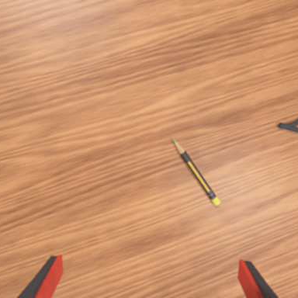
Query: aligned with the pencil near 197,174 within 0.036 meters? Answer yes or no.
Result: No.
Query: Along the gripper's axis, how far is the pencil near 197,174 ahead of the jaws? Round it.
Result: Something like 20 centimeters.
